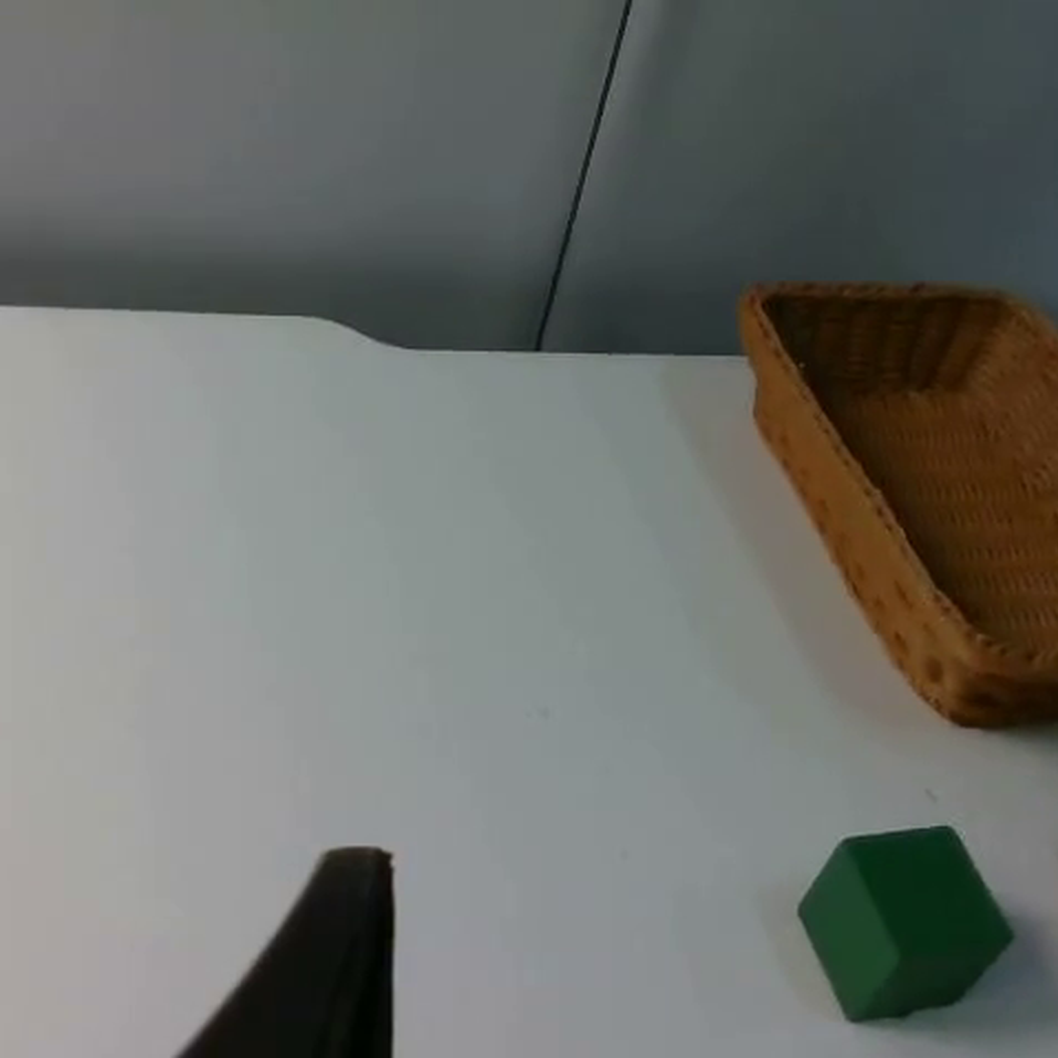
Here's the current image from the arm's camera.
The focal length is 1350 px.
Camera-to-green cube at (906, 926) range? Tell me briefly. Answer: About 48.8 cm.
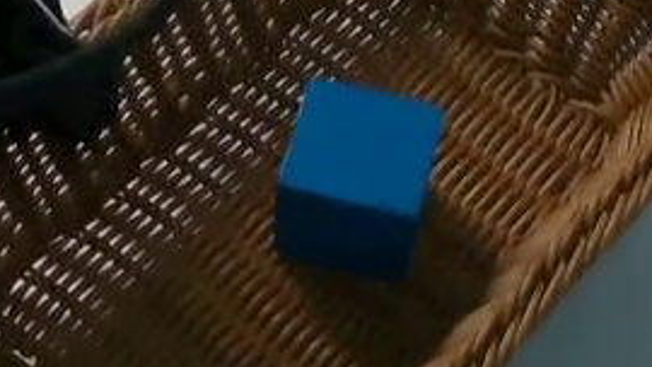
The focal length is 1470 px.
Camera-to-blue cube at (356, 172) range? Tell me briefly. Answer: About 52.7 cm.
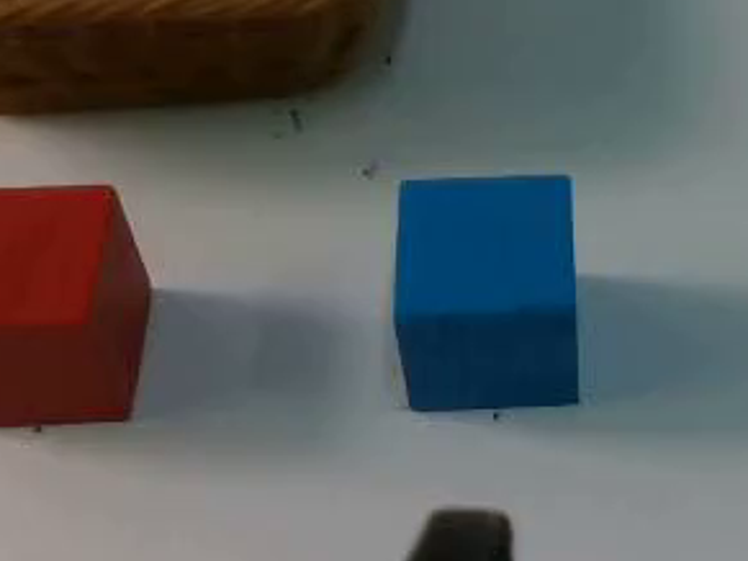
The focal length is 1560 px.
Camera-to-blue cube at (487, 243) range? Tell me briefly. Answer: About 44.2 cm.
